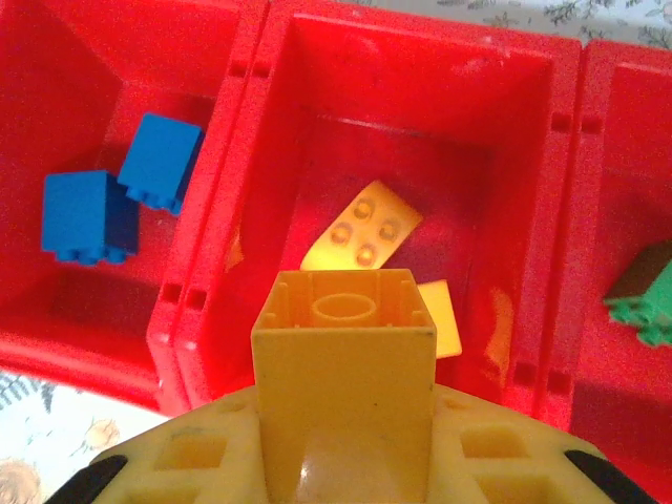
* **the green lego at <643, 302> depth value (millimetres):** 176
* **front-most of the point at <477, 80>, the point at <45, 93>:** point at <477, 80>
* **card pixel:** no card in this image
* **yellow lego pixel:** <344, 352>
